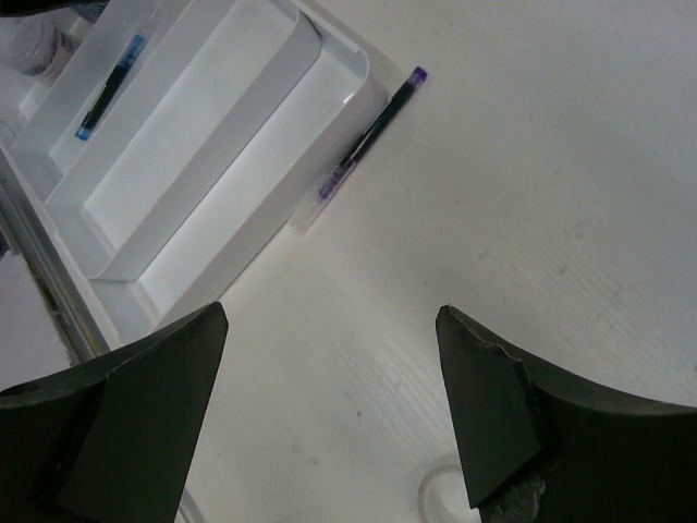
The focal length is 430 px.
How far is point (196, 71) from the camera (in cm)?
36.3
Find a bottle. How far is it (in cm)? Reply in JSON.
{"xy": [37, 49], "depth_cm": 37.7}
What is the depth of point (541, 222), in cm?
25.8
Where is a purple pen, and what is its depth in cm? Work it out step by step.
Position in the image: (338, 177)
Opposite edges: (296, 228), (422, 69)
Size in the image = √((422 - 296)² + (228 - 69)²) = 203 px
True size ≈ 14.1 cm
Distance from the camera = focal length · true size / size in the image = 430 · 14.1 / 203 = 29.9 cm
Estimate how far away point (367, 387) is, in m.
0.289
